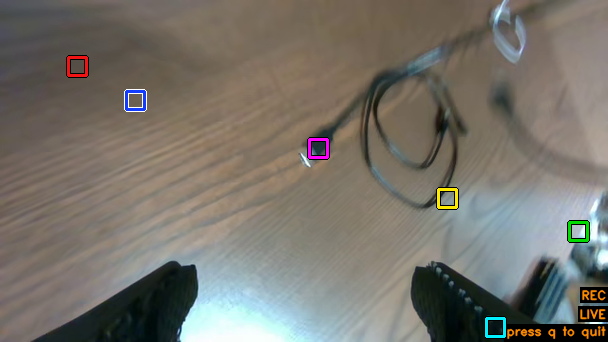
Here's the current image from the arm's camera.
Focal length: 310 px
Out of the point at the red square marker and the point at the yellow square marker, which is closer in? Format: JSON {"answer": "point at the red square marker"}
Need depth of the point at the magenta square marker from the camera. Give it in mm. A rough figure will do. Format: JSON {"answer_mm": 335}
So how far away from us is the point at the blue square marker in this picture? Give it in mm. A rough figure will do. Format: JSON {"answer_mm": 250}
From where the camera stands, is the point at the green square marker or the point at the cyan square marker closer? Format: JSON {"answer": "point at the cyan square marker"}
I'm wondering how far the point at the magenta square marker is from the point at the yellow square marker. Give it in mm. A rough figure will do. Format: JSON {"answer_mm": 222}
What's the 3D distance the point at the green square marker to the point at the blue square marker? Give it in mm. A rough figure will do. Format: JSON {"answer_mm": 836}
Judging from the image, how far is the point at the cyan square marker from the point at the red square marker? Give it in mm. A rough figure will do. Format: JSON {"answer_mm": 294}
